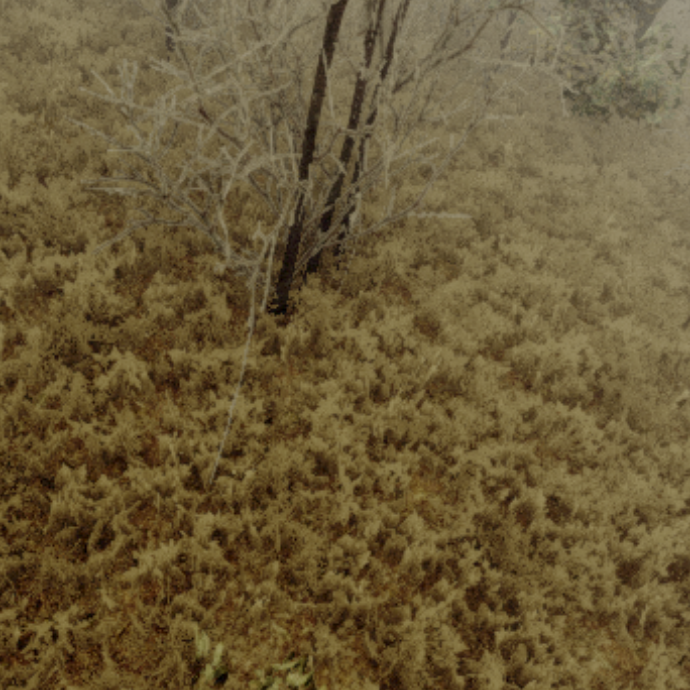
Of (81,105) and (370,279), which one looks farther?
(81,105)

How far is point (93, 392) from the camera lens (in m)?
6.12

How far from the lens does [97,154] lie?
321 inches

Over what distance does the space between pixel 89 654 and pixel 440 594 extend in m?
2.60

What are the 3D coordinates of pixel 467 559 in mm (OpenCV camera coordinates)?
(1024, 1751, 5391)

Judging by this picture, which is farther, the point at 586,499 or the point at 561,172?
the point at 561,172

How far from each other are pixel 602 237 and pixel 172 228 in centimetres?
603

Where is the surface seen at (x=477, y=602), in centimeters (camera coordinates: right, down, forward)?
(114, 217, 559)

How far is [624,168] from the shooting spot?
11288 mm

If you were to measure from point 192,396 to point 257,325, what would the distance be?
3.43 ft

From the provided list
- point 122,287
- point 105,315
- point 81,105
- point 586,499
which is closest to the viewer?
point 586,499

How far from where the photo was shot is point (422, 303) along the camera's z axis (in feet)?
25.4

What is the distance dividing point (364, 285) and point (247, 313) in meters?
1.57

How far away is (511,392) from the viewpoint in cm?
695

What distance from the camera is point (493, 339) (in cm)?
773

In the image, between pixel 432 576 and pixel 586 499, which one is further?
pixel 586 499

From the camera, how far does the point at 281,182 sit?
133 inches

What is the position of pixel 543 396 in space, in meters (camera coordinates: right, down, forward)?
(2.32, 0.58, 7.39)

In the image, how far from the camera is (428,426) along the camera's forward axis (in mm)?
6531

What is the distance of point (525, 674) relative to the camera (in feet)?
16.7

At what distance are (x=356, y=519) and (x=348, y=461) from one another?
50cm

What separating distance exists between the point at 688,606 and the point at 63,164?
8.46 m

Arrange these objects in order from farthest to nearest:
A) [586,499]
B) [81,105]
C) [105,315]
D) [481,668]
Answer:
1. [81,105]
2. [105,315]
3. [586,499]
4. [481,668]
